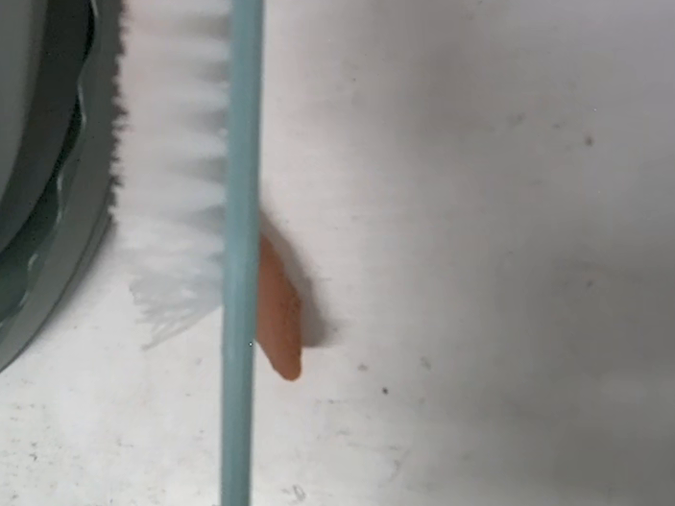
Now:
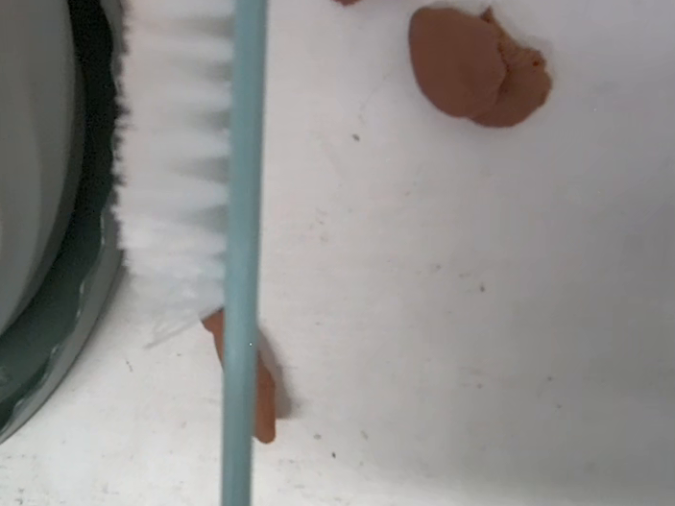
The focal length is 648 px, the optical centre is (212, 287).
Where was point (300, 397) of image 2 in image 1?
[337, 317]
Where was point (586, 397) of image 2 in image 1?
out of view
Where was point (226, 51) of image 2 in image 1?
moved
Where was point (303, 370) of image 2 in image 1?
[340, 282]
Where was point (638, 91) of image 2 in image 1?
out of view
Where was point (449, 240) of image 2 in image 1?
[535, 76]
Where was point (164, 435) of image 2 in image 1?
[177, 375]
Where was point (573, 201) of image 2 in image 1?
out of view
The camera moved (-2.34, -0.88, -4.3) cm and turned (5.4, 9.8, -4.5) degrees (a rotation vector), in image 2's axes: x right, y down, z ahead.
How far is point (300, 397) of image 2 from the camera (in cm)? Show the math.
Match in image 1: (337, 317)
Lens distortion: small, but non-square pixels can throw off triangulation
Depth by eye ≈ 18.4 cm
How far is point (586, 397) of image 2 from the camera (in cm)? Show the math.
Match in image 1: out of view, so can't triangulate
Depth by eye ≈ 16.0 cm
